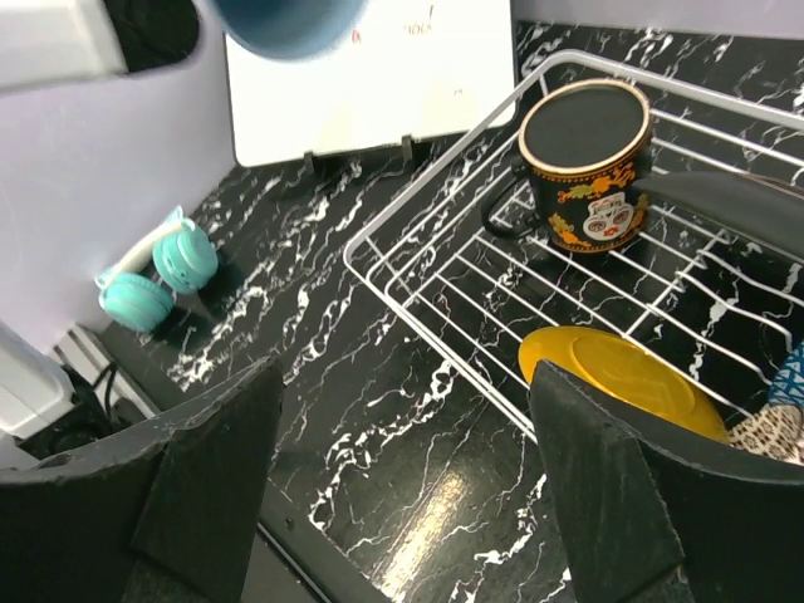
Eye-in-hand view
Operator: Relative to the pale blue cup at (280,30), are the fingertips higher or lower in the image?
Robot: Lower.
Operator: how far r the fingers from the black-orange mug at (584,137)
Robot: 0.320 metres.
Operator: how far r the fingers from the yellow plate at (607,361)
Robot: 0.237 metres.
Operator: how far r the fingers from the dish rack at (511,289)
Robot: 0.372 metres.
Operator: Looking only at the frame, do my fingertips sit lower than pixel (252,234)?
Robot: Yes.
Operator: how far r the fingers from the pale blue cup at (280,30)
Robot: 0.176 metres.
